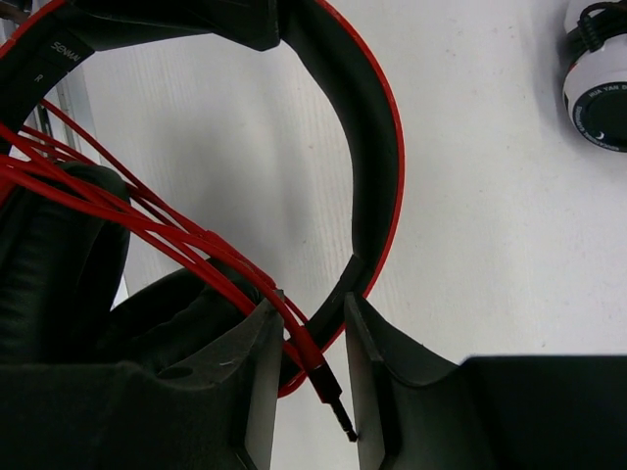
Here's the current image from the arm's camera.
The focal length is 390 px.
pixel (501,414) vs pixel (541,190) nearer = pixel (501,414)
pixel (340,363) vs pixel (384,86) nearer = pixel (384,86)
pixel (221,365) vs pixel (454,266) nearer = pixel (221,365)
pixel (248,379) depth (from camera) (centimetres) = 6.9
